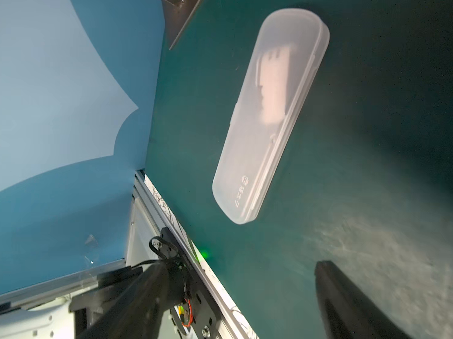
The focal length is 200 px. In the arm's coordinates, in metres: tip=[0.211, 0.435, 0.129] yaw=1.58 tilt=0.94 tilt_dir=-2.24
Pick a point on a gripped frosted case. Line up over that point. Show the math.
Gripped frosted case: pixel (293, 36)
Going straight down, the gripper lands at: (338, 233)
Error right in the picture ≈ -0.028 m
Error up in the picture ≈ 0.161 m
Picture right, in the arm's axes = (cos(yaw), sin(yaw)) = (cos(1.58), sin(1.58)) = (-0.009, 1.000)
Picture up, in the arm's axes = (-sin(yaw), cos(yaw)) = (-1.000, -0.009)
Move = error right * picture right + error up * picture up = -0.028 * (-0.009, 1.000) + 0.161 * (-1.000, -0.009) = (-0.161, -0.029) m
Target = tip + move = (0.211, 0.435) + (-0.161, -0.029) = (0.050, 0.406) m
Length of the move = sqrt((-0.161)^2 + (-0.029)^2) = 0.164 m
Lined up before moving (within 0.02 m)? 0.164 >= 0.02, so no
